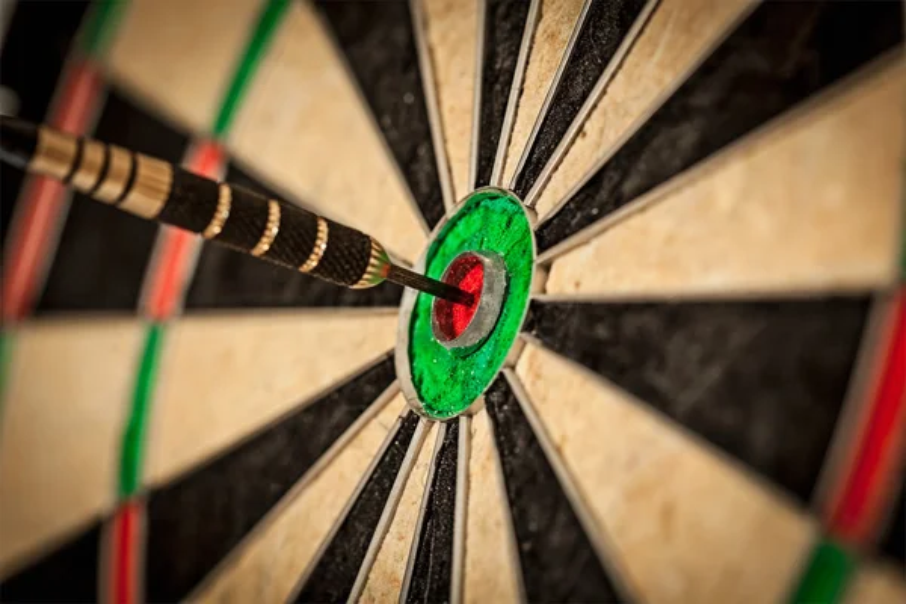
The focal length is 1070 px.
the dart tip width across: 0.2 centimeters
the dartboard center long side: 3.4 centimeters
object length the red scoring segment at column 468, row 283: 1.3 centimeters
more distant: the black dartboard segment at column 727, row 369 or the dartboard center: the dartboard center
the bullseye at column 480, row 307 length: 1.5 centimeters
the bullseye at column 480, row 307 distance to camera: 15.3 centimeters
